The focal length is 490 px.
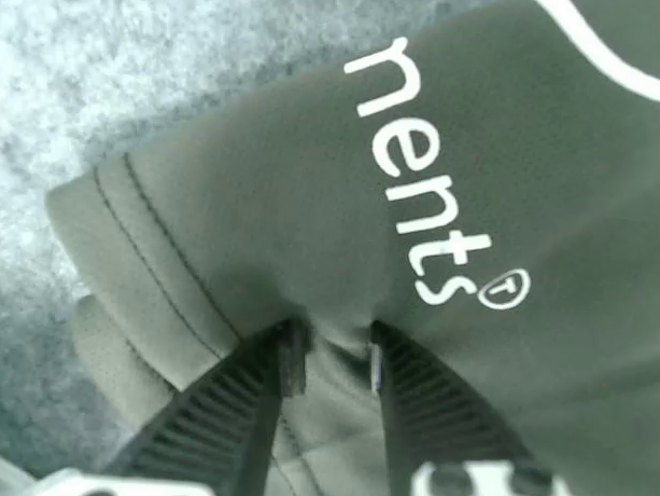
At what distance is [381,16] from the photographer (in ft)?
0.323

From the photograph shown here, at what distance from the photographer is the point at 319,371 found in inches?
4.71

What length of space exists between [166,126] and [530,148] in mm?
77

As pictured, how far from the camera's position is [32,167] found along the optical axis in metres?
0.108

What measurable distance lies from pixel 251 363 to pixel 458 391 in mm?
43

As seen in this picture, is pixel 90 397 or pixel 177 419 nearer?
pixel 177 419

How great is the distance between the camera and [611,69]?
0.097 metres

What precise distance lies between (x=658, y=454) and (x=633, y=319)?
0.042 metres

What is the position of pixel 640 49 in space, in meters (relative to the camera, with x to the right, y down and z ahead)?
(0.062, -0.040, 0.097)

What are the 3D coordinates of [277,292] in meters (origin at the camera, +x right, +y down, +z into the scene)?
(-0.012, 0.010, 0.111)

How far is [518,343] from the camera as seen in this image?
115 millimetres

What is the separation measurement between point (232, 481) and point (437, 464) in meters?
0.034

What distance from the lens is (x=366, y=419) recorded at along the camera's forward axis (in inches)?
4.90

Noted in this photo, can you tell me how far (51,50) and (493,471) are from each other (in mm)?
115

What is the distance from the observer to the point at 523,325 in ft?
0.373

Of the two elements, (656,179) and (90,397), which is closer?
(656,179)

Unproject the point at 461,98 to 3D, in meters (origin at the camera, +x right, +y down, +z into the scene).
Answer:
(0.027, -0.030, 0.099)

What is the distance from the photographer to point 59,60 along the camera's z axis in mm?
102

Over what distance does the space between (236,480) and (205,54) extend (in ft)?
0.266

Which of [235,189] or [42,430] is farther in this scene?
[42,430]

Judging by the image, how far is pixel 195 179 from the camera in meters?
0.103
